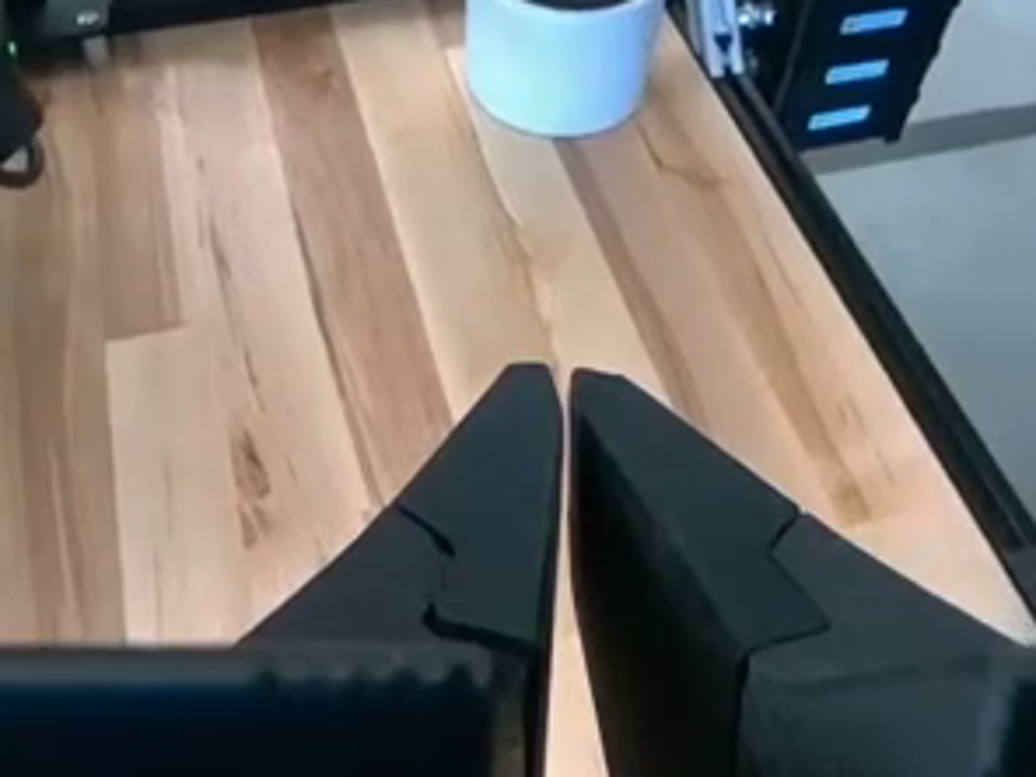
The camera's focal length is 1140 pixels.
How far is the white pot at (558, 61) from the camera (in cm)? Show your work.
True size ≈ 9.0 cm
Edges: (468, 9), (651, 42)
Size in the image = √((651 − 468)² + (42 − 9)²) = 186 px
Distance from the camera = focal length × true size ÷ size in the image = 1140 × 9.0 ÷ 186 = 55.2 cm
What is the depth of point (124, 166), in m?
0.55
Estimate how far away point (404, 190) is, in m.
0.55
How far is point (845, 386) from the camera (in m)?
0.48
